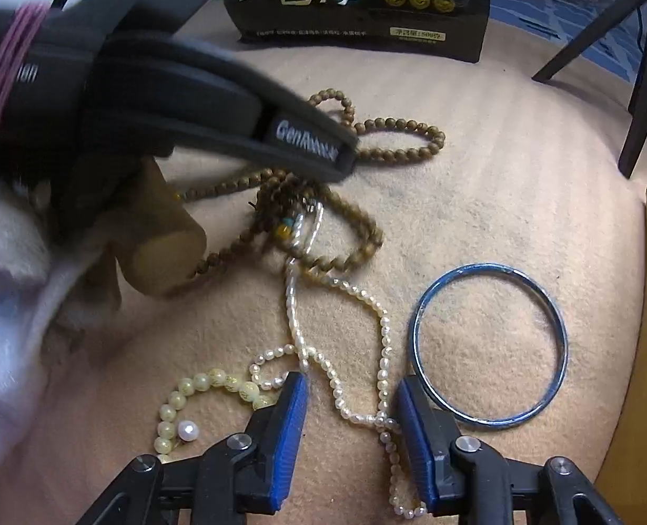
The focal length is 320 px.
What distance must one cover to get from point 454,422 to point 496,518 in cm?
3.8

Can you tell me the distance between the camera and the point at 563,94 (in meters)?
0.20

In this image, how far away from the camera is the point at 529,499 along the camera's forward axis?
0.05 meters

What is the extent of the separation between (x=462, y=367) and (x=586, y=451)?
0.239 ft

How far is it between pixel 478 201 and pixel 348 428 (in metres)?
0.12

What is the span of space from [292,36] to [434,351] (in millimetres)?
298

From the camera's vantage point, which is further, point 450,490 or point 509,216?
point 509,216

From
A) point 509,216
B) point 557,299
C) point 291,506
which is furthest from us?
point 509,216

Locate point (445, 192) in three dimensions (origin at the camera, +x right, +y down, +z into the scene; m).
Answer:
(0.061, -0.037, 0.153)

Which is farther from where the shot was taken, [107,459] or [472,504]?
[107,459]

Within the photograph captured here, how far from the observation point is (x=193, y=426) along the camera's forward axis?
0.11 m

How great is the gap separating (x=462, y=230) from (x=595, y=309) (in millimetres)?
79

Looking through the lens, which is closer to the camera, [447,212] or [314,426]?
[314,426]

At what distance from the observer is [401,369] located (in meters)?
0.12

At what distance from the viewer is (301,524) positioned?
9.1cm

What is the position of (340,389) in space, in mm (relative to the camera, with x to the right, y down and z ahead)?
(6, 47, 115)

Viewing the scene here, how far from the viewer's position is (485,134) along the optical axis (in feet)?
0.57

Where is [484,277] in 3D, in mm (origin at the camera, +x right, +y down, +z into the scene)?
(70, 6, 129)

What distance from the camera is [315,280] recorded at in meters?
0.14

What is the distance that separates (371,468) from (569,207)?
168 mm

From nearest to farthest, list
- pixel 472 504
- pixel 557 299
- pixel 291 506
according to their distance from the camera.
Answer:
pixel 472 504, pixel 291 506, pixel 557 299

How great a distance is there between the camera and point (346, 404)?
11.1 cm

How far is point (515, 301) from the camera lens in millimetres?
121
